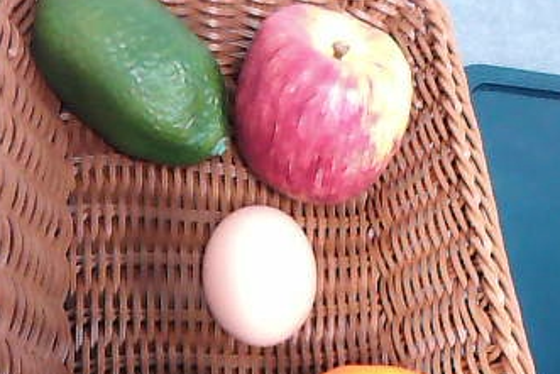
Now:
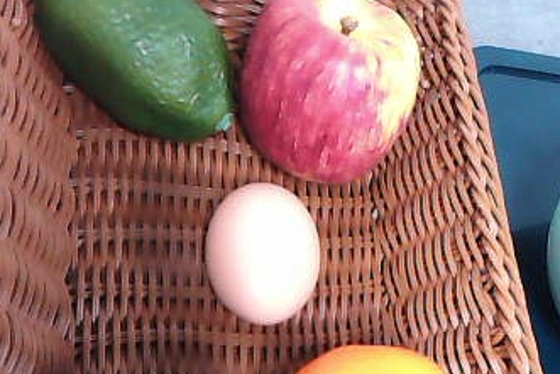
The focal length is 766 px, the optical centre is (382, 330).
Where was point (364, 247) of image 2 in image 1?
[361, 267]
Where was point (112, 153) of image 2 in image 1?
[109, 179]
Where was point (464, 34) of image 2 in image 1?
[455, 55]
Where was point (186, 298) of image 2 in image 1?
[185, 321]
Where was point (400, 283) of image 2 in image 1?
[396, 301]
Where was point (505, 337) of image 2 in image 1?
[501, 354]
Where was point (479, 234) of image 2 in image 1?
[474, 252]
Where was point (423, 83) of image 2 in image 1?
[416, 104]
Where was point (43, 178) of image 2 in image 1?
[40, 205]
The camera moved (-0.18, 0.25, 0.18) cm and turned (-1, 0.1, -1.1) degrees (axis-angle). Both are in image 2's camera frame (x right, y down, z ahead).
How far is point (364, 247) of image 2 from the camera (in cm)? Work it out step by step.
Match in image 1: (361, 267)
Lens distortion: small
Corrected for the turn = (361, 267) rotated by (1, -0.1, 1.1) degrees = (361, 253)
Shift in y = 253 - 247 = 6 px, too small to triangulate
Estimated depth ≈ 34.5 cm
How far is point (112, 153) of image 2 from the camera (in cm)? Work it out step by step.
Match in image 1: (109, 179)
Lens distortion: small
Corrected for the turn = (109, 179) rotated by (1, -0.1, 1.1) degrees = (110, 160)
Shift in y = 160 - 153 = 7 px, too small to triangulate
Estimated depth ≈ 31.8 cm
